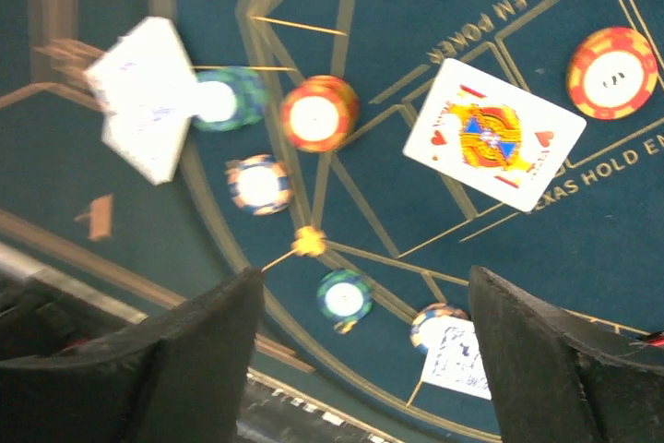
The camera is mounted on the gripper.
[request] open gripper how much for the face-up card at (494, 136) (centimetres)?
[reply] About 6.4 cm across.
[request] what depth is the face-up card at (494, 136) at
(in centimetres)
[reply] That's 24.4 cm.
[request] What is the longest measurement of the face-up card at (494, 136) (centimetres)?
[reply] Roughly 9.1 cm.
